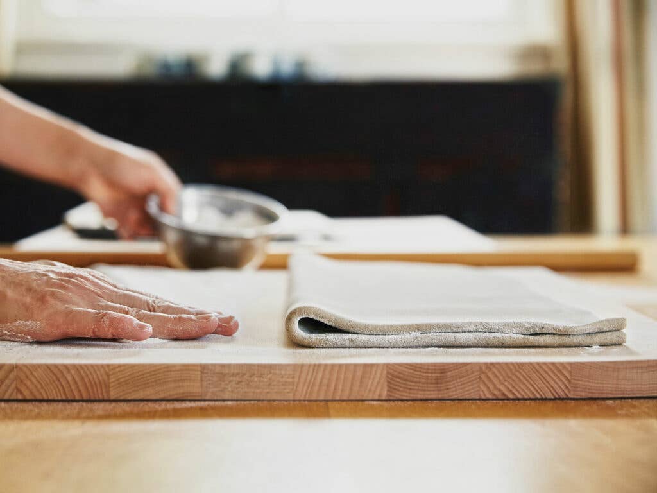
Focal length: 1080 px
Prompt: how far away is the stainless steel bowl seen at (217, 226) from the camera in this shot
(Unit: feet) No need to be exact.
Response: about 5 ft

